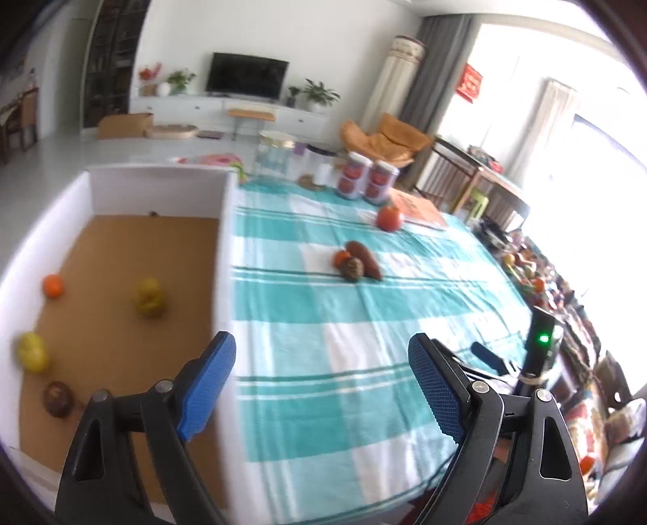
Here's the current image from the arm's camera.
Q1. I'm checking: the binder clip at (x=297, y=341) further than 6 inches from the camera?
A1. not in view

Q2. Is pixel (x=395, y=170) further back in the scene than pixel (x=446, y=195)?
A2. no

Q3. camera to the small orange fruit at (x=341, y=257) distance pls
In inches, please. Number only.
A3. 16.6

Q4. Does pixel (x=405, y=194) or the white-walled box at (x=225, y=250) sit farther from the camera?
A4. pixel (x=405, y=194)

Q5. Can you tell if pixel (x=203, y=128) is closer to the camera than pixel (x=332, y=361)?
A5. no

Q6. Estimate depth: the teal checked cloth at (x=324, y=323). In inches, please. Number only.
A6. 13.5

